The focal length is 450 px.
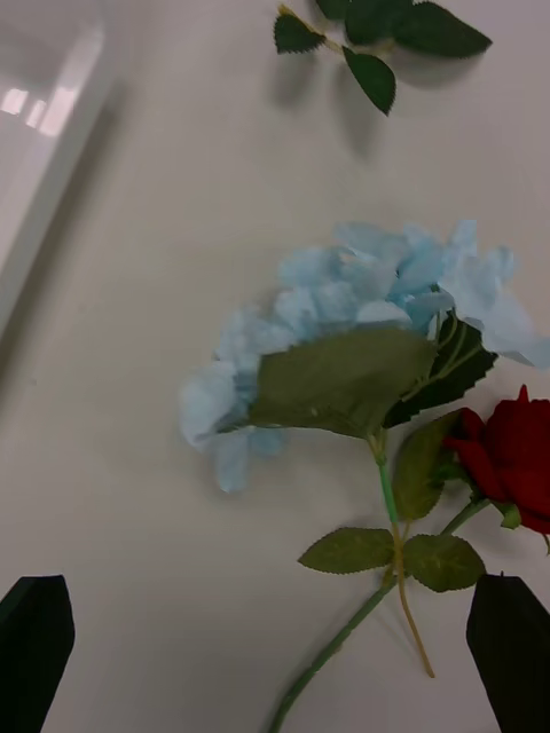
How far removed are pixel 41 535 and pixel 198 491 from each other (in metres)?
0.090

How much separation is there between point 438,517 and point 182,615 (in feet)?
0.571

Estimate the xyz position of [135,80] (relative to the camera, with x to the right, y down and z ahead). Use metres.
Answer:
(-0.079, -0.166, 0.257)

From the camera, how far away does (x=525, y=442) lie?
245mm

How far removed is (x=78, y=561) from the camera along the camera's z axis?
25.6 centimetres

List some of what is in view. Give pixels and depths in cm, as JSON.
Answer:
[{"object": "red flower", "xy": [517, 458], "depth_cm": 24.3}]

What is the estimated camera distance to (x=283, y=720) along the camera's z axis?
0.280 metres

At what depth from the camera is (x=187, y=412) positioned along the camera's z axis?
25.8cm

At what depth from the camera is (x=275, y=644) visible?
10.97 inches

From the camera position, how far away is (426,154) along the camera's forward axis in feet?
0.958

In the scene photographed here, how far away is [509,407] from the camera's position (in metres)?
0.264

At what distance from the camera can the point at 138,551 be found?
10.31 inches

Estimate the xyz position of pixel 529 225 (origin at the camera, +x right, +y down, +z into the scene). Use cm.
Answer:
(17.7, -9.8, 30.7)

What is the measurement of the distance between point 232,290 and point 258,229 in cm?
4.1

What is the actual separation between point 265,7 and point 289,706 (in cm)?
43.2

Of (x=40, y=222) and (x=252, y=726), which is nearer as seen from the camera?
(x=40, y=222)
